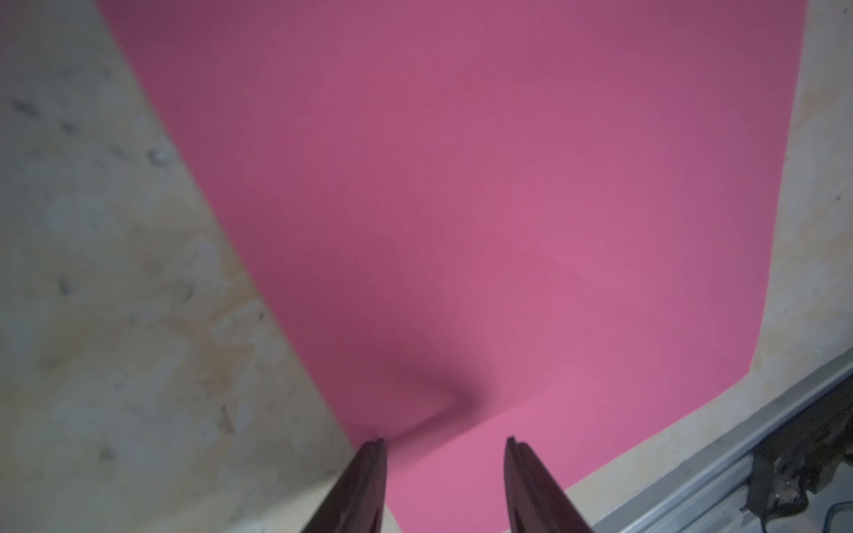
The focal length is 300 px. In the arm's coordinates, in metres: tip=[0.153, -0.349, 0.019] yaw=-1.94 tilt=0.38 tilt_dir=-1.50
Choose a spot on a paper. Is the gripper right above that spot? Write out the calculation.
Paper: at (490, 182)
Spot straight below the gripper: (428, 433)
Gap right in the picture ~ 0.017 m
Gap up in the picture ~ 0.075 m
Picture right, in the arm's axes = (cos(yaw), sin(yaw)) = (cos(-1.94), sin(-1.94)) = (-0.361, -0.933)
Picture up, in the arm's axes = (-sin(yaw), cos(yaw)) = (0.933, -0.361)
Move = gap right * picture right + gap up * picture up = 0.017 * (-0.361, -0.933) + 0.075 * (0.933, -0.361) = (0.064, -0.043) m
Goal = tip + move = (0.153, -0.349) + (0.064, -0.043) = (0.217, -0.392) m
Distance to move = sqrt(0.064**2 + (-0.043)**2) = 0.077 m
Lined up (within 0.02 m)? 0.077 >= 0.02, so no
